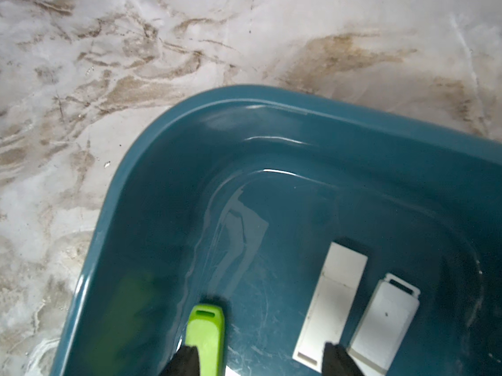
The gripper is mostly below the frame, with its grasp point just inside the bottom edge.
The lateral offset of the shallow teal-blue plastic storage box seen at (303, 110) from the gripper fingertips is 1.2 cm to the right.
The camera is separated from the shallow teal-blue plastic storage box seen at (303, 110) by 9.4 cm.
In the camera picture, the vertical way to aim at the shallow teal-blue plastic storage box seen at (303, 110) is up.
